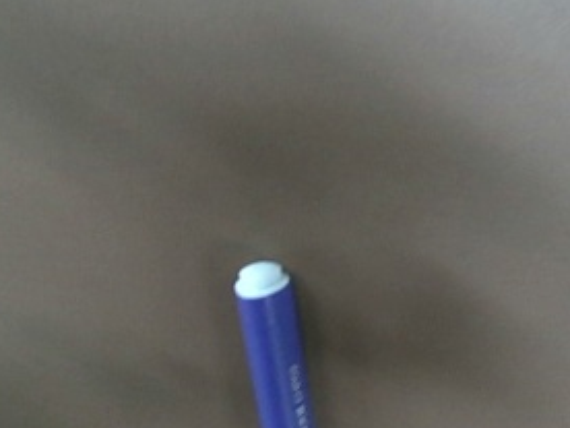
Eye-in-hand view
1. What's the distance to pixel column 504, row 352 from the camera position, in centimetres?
The depth is 22.8 centimetres.
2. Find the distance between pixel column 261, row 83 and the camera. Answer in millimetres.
It's roughly 213 millimetres from the lens.
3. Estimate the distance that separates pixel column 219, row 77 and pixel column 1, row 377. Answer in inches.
Approximately 4.6 inches.
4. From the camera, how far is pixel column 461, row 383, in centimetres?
About 23.3 centimetres.
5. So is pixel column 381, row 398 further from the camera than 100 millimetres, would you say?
yes
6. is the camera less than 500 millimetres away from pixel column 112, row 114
yes
